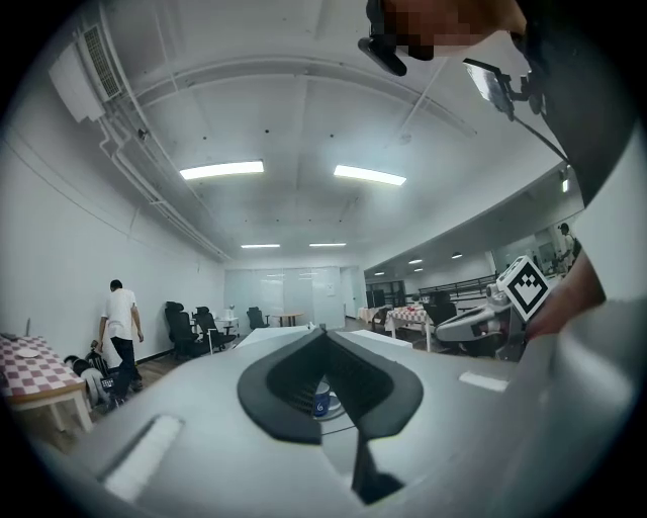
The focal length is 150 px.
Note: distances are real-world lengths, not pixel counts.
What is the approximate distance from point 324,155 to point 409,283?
20.698ft

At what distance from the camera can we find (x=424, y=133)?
202.8 cm

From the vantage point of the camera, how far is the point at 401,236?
4.246m

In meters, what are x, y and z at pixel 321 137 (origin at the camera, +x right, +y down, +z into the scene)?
(-0.034, -2.145, 2.323)

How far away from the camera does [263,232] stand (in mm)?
5746

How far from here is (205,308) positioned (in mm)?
2960

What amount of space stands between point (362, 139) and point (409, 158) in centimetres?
121.5

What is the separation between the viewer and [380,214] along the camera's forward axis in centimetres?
500.2

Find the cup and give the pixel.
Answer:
(320,403)

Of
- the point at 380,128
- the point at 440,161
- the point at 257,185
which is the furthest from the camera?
the point at 257,185

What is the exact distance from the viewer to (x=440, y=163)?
256.4 cm

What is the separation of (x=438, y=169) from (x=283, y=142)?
3366mm

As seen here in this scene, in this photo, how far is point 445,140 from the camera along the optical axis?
2.020m

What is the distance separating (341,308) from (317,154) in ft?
17.083

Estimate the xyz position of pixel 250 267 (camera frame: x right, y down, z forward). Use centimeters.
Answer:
(-296.2, 43.6, 578.4)

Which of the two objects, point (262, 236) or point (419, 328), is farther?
point (262, 236)

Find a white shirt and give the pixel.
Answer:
(118, 327)

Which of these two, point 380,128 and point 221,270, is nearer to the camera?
point 380,128

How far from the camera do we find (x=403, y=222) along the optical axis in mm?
4097
